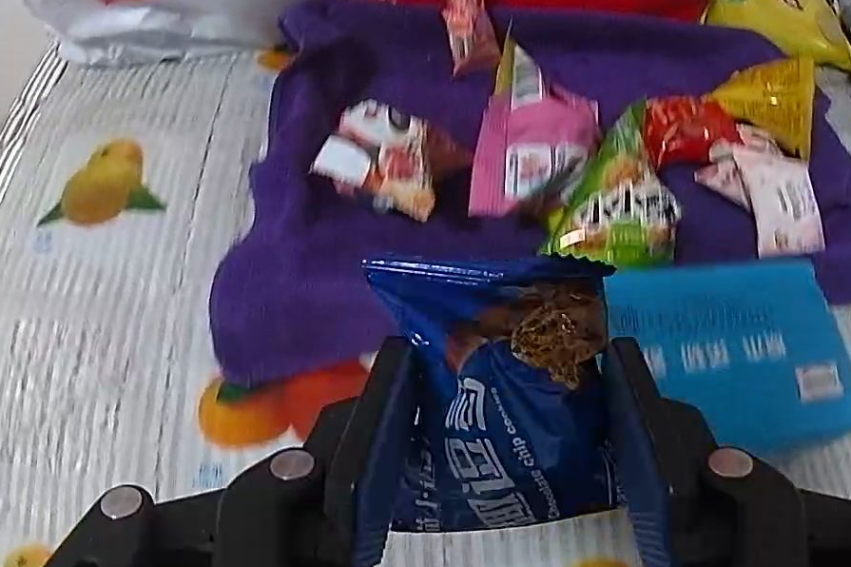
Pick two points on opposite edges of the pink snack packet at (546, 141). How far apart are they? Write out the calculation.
Real size: about 5.2 cm
Edges: (482, 122), (589, 154)
Size in the image = sqrt((589 - 482)^2 + (154 - 122)^2) = 112 px
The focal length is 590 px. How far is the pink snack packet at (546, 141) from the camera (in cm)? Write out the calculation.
Depth = focal length * real size / size in the image = 590 * 5.2 / 112 = 27.4 cm
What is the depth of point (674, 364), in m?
0.204
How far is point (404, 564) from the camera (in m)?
0.195
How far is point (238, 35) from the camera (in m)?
0.345
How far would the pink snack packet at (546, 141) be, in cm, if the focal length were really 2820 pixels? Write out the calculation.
Depth = focal length * real size / size in the image = 2820 * 5.2 / 112 = 130.9 cm
